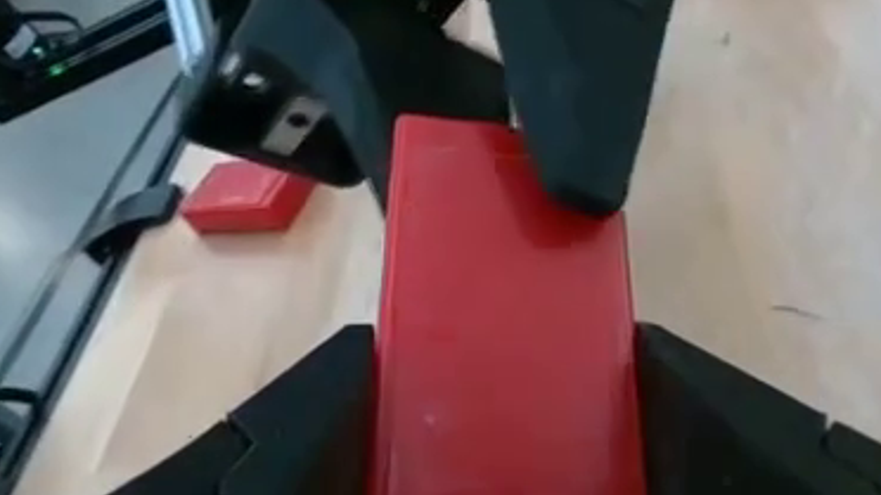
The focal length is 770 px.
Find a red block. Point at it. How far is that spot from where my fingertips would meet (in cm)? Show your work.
Where the fingertips would meet: pixel (496, 354), depth ≈ 10.9 cm
Red block: pixel (505, 481), depth ≈ 9.1 cm
Forward = object depth - fingertip depth = 9.1 - 10.9 = -1.8 cm
Right of the fingertips ≈ -0.1 cm
Down from the fingertips ≈ 1.2 cm
Straight-line distance = sqrt(forward^2 + right^2 + down^2) = sqrt((-1.8)^2 + (-0.1)^2 + 1.2^2) = 2.2 cm
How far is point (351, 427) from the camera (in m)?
0.08
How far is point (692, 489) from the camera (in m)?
0.08
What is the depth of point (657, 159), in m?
0.26
